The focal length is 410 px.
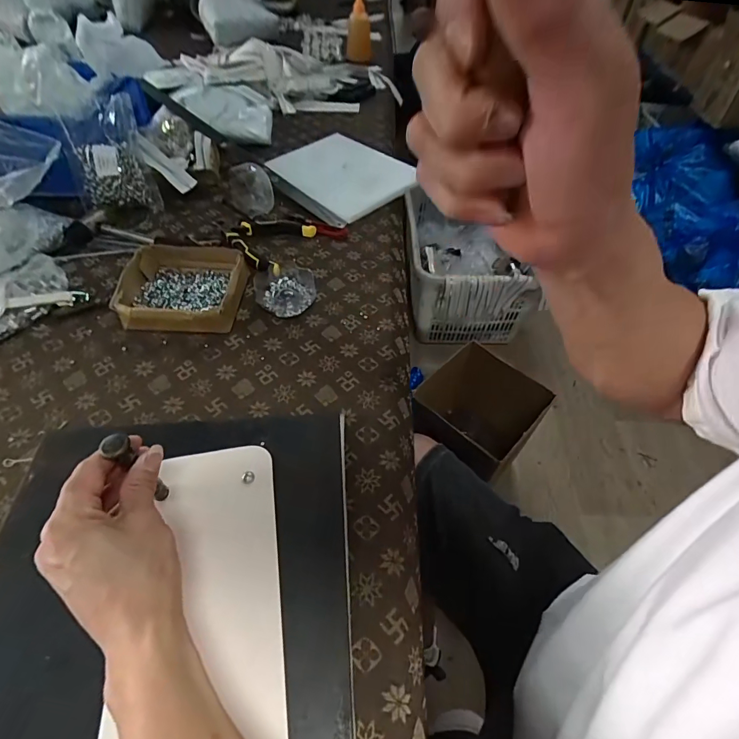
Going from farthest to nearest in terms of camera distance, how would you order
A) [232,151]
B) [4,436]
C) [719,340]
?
[232,151] → [4,436] → [719,340]

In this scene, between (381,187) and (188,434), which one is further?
(381,187)

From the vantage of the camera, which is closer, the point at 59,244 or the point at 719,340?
the point at 719,340

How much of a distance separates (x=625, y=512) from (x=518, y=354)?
62.8 cm

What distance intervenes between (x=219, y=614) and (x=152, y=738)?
96 millimetres

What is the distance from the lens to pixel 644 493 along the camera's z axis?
45.78 inches

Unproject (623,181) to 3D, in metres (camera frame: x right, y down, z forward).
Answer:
(0.114, -0.084, 0.185)

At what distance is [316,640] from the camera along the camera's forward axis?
1.041ft

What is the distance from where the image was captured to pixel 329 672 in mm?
304

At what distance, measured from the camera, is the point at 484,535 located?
512mm

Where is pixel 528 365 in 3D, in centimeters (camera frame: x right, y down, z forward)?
(61.8, -1.6, 160.8)

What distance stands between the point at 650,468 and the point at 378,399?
1.104m

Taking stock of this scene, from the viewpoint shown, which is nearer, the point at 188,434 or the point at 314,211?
the point at 188,434

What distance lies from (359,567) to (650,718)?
21.0 cm

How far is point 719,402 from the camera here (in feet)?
0.927

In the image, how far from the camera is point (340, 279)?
1.875 ft

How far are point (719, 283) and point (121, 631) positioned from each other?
6.023 ft

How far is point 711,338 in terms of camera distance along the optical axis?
278 mm

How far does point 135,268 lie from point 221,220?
169mm

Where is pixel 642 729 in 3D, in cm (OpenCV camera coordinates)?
(13.1, 17.3, 19.8)

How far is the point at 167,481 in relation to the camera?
0.380 metres

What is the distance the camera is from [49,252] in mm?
561

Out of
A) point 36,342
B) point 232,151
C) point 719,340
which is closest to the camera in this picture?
point 719,340
